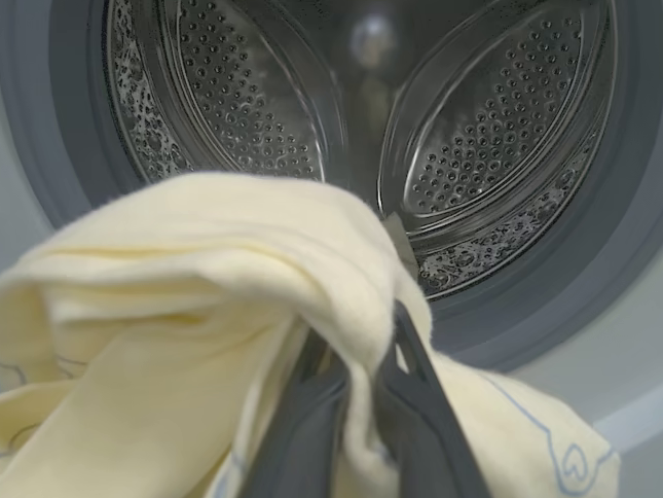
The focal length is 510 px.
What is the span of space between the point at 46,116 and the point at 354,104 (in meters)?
0.384

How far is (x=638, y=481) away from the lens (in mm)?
307

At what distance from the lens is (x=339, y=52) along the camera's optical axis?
1.798 ft

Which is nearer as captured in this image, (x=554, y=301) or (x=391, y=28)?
(x=554, y=301)

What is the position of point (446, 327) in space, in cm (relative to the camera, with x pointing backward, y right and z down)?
(-31.1, 7.3, 5.0)

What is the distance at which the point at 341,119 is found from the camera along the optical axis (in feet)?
1.937

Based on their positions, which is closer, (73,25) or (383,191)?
(73,25)

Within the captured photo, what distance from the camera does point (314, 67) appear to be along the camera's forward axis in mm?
560

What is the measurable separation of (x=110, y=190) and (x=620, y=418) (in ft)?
1.073

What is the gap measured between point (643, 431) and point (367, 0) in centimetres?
45.2

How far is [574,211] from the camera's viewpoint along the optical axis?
10.60 inches

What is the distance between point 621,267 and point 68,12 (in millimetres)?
290

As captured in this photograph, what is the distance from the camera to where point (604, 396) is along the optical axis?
0.955 ft

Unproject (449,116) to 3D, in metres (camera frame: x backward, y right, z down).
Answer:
(-0.574, 0.139, -0.152)

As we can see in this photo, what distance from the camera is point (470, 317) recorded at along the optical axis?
1.002 ft

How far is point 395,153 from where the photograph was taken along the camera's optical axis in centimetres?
60.2

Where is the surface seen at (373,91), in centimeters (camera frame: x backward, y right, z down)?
(-56.6, 5.0, -17.8)

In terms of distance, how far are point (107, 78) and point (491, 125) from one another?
42.1 centimetres

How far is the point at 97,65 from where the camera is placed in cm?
28.2

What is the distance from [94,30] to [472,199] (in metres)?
0.461
